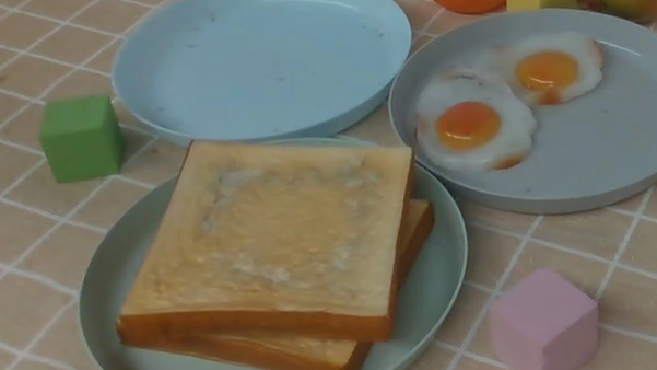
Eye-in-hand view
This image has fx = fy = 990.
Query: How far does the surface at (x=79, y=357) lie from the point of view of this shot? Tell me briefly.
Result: The surface at (x=79, y=357) is at a depth of 49.7 centimeters.
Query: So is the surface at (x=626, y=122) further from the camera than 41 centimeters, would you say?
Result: yes
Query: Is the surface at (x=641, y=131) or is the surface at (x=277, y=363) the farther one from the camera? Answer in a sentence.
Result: For the surface at (x=641, y=131) versus the surface at (x=277, y=363), the deeper object is the surface at (x=641, y=131).
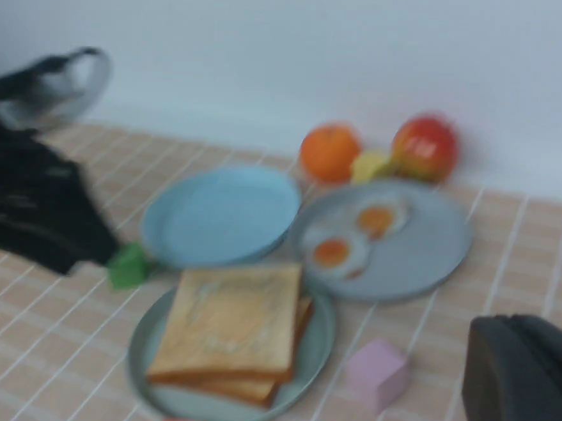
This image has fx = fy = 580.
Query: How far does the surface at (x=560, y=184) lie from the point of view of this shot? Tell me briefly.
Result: The surface at (x=560, y=184) is at a depth of 66.0 centimeters.
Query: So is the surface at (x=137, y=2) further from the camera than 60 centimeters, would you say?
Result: yes
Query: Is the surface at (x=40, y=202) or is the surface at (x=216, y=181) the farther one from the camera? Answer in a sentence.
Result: For the surface at (x=40, y=202) versus the surface at (x=216, y=181), the deeper object is the surface at (x=216, y=181).
